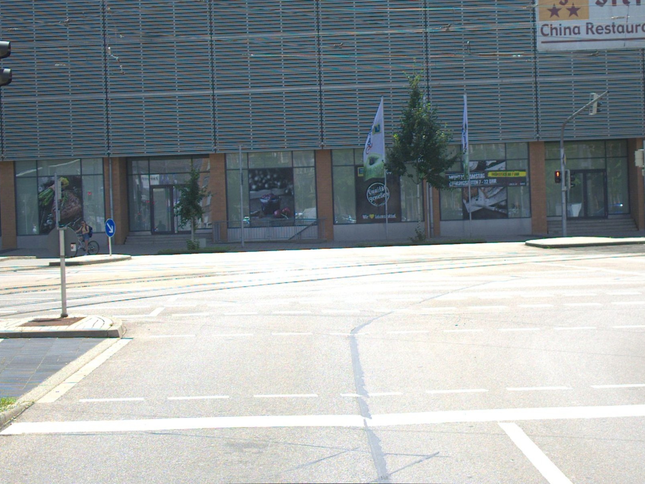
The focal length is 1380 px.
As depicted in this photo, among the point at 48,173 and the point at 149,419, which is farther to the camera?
the point at 48,173

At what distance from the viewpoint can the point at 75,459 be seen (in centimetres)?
860

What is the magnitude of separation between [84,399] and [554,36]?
2350 inches

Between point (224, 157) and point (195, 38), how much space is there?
6052 mm

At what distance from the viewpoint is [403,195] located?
69514 mm

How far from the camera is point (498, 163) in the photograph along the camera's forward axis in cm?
6926

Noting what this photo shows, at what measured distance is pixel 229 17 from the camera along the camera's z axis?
227ft

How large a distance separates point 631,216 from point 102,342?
2263 inches

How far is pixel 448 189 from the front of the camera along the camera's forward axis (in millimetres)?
69362

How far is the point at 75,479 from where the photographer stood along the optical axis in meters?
8.01

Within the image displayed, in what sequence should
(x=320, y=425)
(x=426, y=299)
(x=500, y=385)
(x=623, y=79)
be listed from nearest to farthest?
1. (x=320, y=425)
2. (x=500, y=385)
3. (x=426, y=299)
4. (x=623, y=79)

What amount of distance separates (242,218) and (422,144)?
42.9 feet

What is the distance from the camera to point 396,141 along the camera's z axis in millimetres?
68753

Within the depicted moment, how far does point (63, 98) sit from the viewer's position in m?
69.4

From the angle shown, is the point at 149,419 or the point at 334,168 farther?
the point at 334,168

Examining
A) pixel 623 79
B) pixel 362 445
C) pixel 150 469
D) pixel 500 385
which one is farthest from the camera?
pixel 623 79

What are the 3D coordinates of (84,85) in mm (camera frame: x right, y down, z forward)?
(-11954, -7787, 69351)

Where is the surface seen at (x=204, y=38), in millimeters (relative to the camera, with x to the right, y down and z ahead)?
(-5908, -10080, 69093)

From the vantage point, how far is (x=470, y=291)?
22873 mm

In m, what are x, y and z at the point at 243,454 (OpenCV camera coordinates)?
(-0.50, 1.34, 8.75)

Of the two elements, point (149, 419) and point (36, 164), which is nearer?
point (149, 419)

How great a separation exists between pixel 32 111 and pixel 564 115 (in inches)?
1051

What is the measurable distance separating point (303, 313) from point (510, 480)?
11.6 meters
